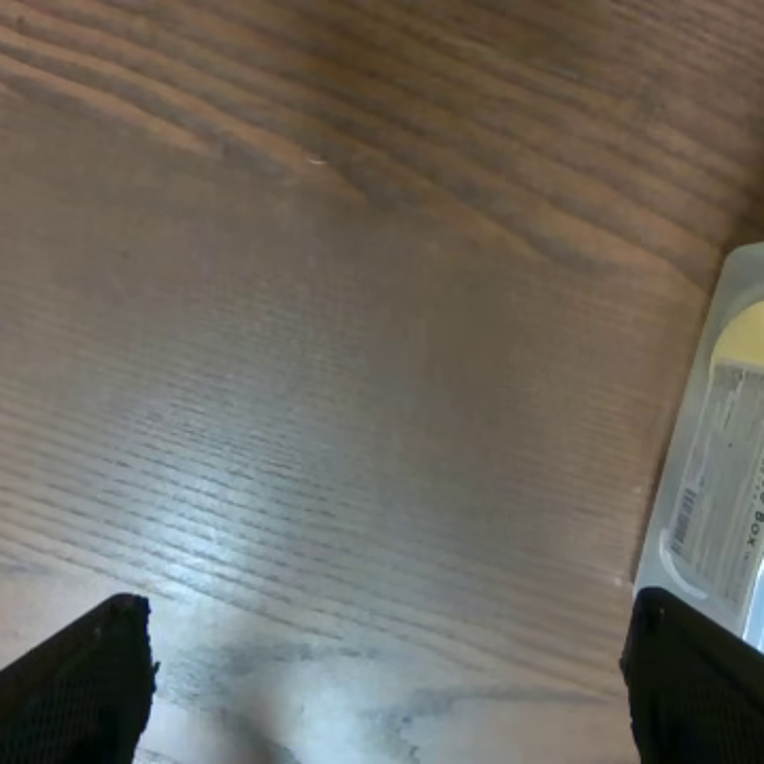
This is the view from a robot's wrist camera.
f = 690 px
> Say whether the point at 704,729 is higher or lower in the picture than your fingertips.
lower
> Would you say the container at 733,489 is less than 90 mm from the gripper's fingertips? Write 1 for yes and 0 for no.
0
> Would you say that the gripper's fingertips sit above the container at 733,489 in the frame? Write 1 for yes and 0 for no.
0
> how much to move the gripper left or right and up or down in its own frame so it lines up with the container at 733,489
125 mm to the right and 66 mm down
